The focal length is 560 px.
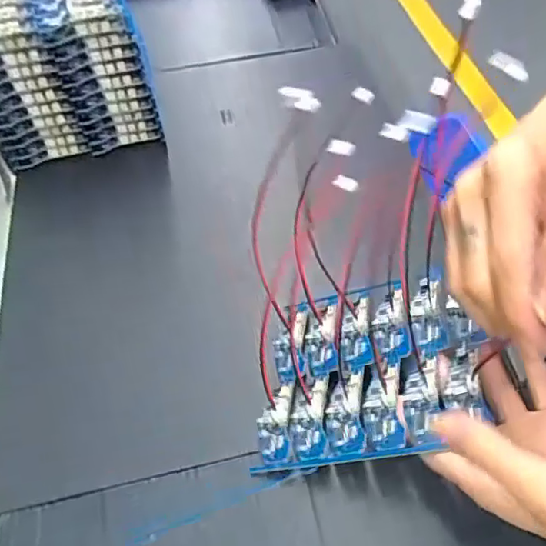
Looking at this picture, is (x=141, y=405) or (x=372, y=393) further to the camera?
(x=141, y=405)

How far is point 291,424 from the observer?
0.36 meters

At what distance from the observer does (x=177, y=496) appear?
35.1 cm

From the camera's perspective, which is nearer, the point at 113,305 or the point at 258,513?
the point at 258,513

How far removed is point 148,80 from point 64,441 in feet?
1.07

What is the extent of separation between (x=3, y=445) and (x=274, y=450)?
8.25 inches

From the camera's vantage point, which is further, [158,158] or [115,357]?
[158,158]

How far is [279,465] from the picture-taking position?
1.126ft

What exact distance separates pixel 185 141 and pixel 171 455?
314 mm

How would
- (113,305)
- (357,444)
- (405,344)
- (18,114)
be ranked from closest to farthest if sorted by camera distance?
(357,444) < (405,344) < (113,305) < (18,114)

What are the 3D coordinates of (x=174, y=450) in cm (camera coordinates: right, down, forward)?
(-8.1, 15.0, 46.9)

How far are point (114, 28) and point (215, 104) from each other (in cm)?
12.6

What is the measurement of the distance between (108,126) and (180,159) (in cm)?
6.7

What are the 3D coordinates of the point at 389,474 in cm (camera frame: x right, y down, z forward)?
(7.4, 13.0, 33.7)

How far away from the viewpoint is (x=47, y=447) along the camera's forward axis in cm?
44.5

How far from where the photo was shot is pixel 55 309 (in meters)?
0.50

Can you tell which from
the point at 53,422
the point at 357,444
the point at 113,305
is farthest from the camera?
the point at 113,305

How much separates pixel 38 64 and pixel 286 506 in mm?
422

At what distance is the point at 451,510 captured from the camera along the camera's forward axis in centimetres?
31.5

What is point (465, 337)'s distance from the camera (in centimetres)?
32.9

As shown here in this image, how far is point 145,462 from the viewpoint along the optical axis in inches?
18.01

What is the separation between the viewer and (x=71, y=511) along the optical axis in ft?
1.15

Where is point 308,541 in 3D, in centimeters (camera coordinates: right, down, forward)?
(2.0, 16.5, 32.1)
